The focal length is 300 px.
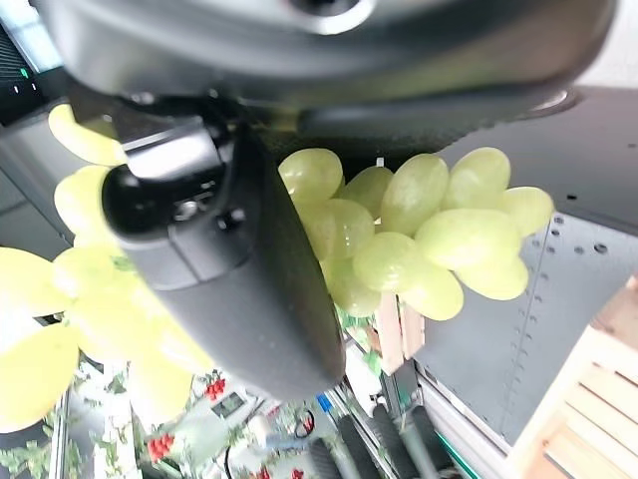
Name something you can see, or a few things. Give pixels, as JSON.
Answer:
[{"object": "grapes", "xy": [416, 223]}]

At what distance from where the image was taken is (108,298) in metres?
0.102

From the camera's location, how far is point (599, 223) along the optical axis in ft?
1.095

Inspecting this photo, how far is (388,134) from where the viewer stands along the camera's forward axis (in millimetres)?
79

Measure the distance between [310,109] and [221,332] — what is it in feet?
0.168

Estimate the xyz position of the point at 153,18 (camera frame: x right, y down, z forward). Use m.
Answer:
(-0.023, -0.032, 0.041)

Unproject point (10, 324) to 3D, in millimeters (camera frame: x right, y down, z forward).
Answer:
(-105, 26, 100)

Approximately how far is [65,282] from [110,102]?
81mm

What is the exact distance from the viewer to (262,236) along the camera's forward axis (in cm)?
6.3

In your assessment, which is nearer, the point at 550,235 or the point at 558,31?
the point at 558,31

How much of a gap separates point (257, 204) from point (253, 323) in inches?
1.11

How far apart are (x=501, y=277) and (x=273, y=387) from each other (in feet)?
0.315

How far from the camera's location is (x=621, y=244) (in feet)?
1.051

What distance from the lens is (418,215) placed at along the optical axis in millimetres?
114

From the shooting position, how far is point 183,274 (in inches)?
2.31

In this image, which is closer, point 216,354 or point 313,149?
point 216,354

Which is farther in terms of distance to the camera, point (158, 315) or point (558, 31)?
point (158, 315)

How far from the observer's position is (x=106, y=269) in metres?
0.101
